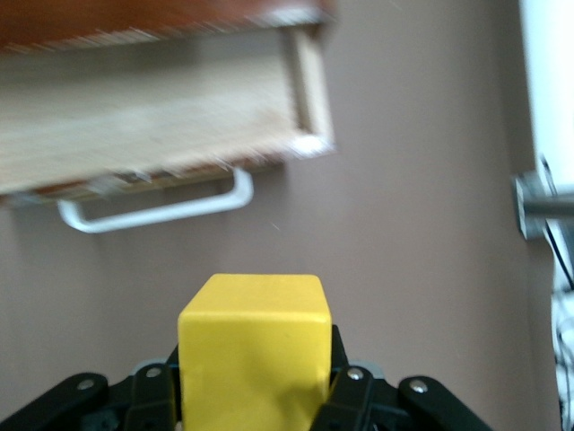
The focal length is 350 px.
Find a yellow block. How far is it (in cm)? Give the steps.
Pixel: (254, 336)
Endpoints: (178, 352), (330, 352)
Apparent span = 330 − 178 = 152 px
True span ≈ 5.1 cm
Distance = focal length × true span / apparent span = 350 × 5.1 / 152 = 11.7 cm
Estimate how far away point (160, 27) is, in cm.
25.4
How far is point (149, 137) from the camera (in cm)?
34.0
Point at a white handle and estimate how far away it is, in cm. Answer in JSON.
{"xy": [239, 197], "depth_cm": 33.9}
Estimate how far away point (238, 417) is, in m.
0.118
